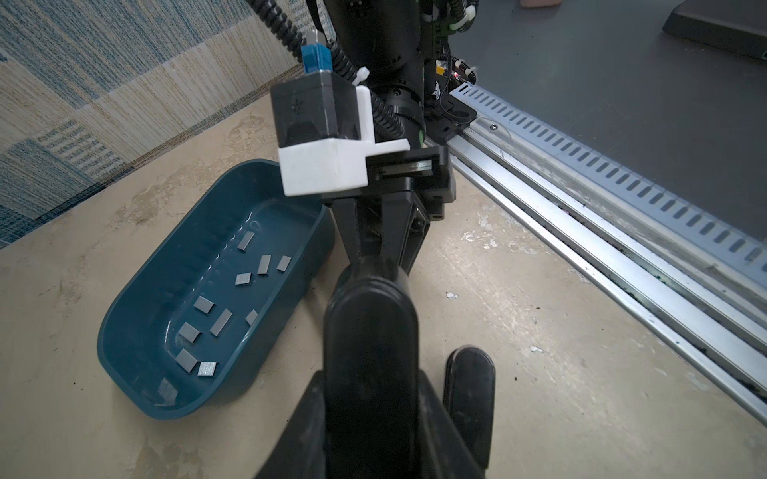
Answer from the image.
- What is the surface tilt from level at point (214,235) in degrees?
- about 83 degrees
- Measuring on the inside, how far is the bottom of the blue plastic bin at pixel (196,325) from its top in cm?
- about 6.1 centimeters
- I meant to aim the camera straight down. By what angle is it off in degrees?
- about 31 degrees
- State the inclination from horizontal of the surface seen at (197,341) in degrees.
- about 6 degrees
